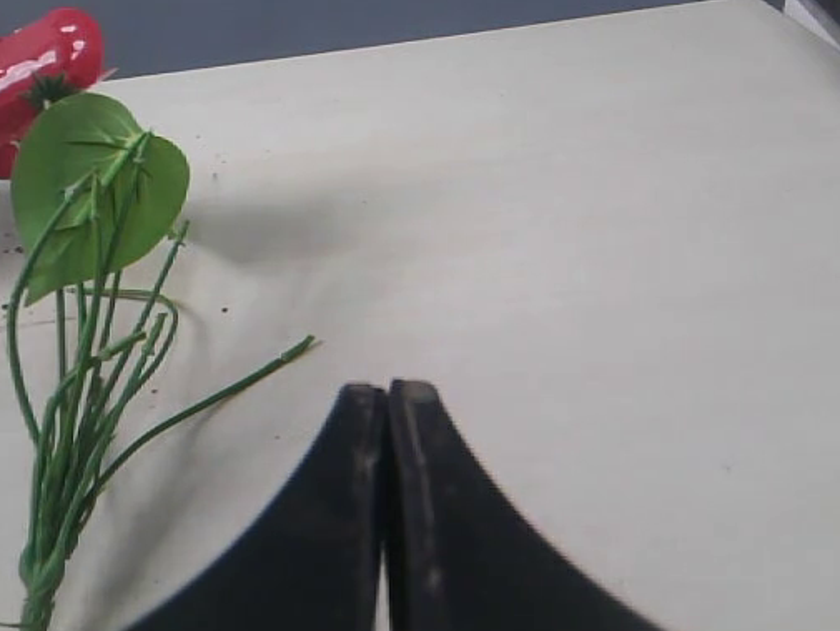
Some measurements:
Input: how far sideways is the red flower at (4, 89) from the tool tip
[cm]
Output: 18.1 to the left
Input: What's the range from the camera to the red flower at (4, 89) in cm?
Output: 39.4
